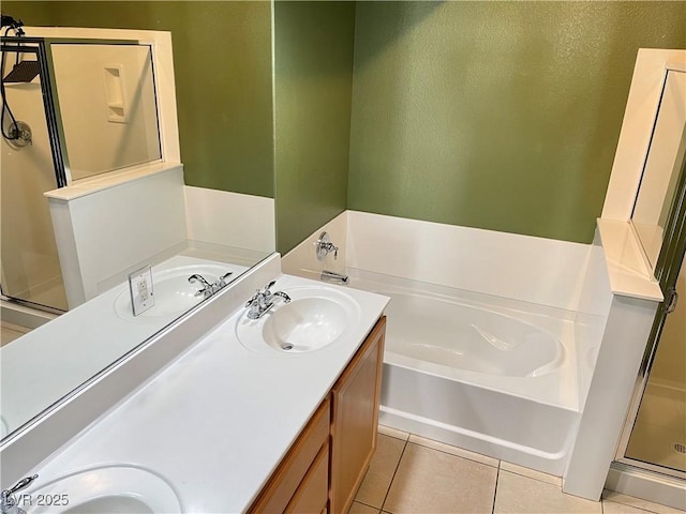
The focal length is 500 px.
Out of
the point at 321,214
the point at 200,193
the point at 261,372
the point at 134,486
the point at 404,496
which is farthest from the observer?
the point at 321,214

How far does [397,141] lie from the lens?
2623 mm

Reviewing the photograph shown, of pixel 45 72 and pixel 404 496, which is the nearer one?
pixel 45 72

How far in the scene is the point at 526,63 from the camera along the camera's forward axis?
7.46ft

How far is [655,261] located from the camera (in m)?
1.83

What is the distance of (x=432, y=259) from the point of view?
277 centimetres

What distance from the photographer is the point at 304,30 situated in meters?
1.98

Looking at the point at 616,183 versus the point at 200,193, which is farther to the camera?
the point at 616,183

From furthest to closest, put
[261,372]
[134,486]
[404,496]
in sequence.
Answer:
[404,496] → [261,372] → [134,486]

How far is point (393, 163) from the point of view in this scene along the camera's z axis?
8.77ft

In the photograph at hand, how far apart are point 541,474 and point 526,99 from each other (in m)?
1.67

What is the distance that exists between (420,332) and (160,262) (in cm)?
169

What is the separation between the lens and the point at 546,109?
231 cm

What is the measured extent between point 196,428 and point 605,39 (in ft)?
7.17

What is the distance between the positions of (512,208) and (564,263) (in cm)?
38

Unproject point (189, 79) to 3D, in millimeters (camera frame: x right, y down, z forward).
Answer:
(-470, -542, 1534)

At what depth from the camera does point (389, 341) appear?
9.06 ft

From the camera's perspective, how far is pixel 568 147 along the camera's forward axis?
2.33 meters

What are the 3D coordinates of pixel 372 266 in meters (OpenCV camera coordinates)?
(0.17, 0.05, 2.93)

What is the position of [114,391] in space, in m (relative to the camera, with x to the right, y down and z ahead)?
(-0.55, 0.32, 1.21)

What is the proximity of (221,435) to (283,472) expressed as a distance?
165mm

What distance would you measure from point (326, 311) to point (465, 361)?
3.65 feet

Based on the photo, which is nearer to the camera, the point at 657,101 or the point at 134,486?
the point at 134,486
